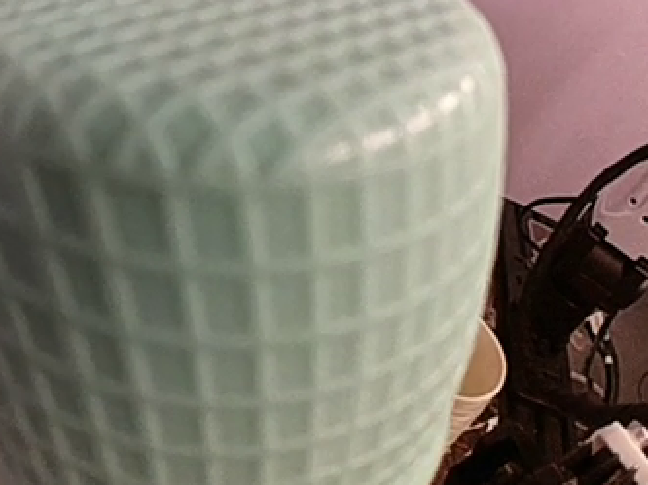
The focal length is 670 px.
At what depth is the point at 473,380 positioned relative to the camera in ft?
1.53

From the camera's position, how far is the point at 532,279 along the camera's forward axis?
2.018 feet

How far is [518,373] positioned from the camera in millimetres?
580

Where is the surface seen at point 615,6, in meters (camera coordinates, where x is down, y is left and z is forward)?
(-0.240, -0.326, 0.651)

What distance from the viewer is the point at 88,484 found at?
0.05m

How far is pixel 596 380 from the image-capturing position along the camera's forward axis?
24.23 inches

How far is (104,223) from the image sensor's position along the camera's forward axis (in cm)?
4.1

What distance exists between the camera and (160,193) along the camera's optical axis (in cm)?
4.0

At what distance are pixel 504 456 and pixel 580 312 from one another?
426 millimetres

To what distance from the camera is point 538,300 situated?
60.8 centimetres

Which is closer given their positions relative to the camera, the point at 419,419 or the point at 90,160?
the point at 90,160

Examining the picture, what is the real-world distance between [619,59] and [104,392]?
0.76 m

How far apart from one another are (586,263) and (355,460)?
53.6cm

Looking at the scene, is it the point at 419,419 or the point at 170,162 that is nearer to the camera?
the point at 170,162

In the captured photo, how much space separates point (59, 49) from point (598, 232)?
0.55 metres

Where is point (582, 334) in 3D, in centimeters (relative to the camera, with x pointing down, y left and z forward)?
(9.6, -26.8, 65.5)

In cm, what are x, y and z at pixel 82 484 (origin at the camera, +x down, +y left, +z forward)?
(2.2, 2.0, 5.4)

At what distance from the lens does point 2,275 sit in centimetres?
4.6
